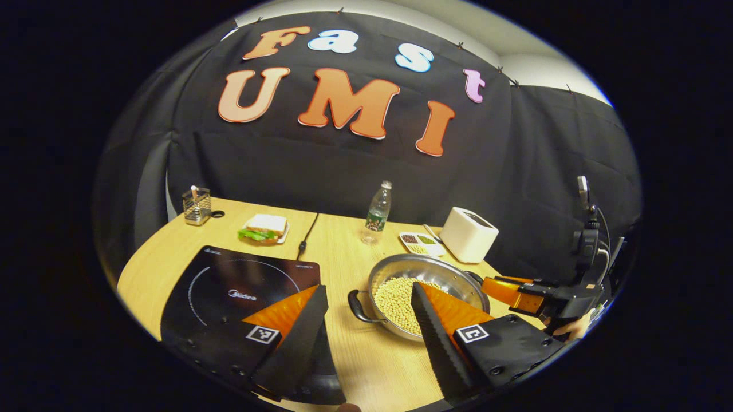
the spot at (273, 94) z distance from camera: 0.52 m
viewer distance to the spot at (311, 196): 0.76 m
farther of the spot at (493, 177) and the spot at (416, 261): the spot at (493, 177)
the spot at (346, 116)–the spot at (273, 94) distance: 0.33 m
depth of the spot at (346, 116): 0.63 m
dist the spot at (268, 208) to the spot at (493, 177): 1.07 m
